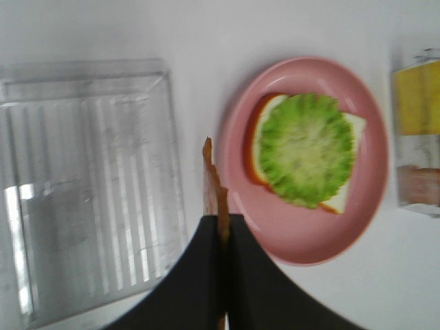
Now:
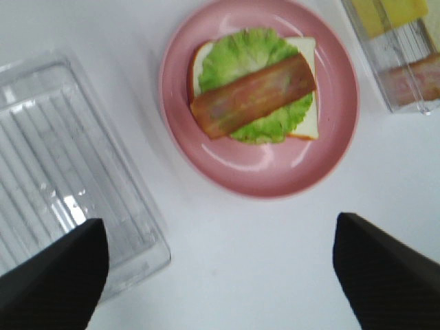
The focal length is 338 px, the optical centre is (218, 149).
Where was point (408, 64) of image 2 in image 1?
[433, 169]
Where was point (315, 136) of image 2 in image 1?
[341, 211]
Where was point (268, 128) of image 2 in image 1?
[305, 192]
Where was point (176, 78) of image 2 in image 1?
[238, 117]
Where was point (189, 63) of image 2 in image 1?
[254, 106]
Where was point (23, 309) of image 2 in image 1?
on the gripper
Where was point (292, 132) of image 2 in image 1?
[323, 202]
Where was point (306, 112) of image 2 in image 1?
[340, 186]
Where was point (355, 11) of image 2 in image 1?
[397, 107]
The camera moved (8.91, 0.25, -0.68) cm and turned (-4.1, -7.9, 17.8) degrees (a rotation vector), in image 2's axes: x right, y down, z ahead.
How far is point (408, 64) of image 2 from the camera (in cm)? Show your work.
Same point in image 1: (433, 169)
Lens distortion: small
Without the rotation = (433, 169) rotated by (4.1, 7.9, -17.8) degrees = (497, 64)
Shift in x = 497 - 408 = 89 px
Pixels from centre = 497 - 218 = 279 px
Depth = (focal length * move right - pixels from centre * move ahead) / shift = (338 * 8.91 - 279 * (-0.68)) / 89 = (3011.58 - (-189.72)) / 89 = 3201.3 / 89 = 36.0 cm
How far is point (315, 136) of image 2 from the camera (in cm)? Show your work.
Same point in image 1: (341, 211)
Lens distortion: small
Without the rotation = (341, 211) rotated by (4.1, 7.9, -17.8) degrees = (406, 140)
Shift in x = 406 - 315 = 91 px
Pixels from centre = 406 - 218 = 188 px
Depth = (focal length * move right - pixels from centre * move ahead) / shift = (338 * 8.91 - 188 * (-0.68)) / 91 = (3011.58 - (-127.84)) / 91 = 3139.42 / 91 = 34.5 cm
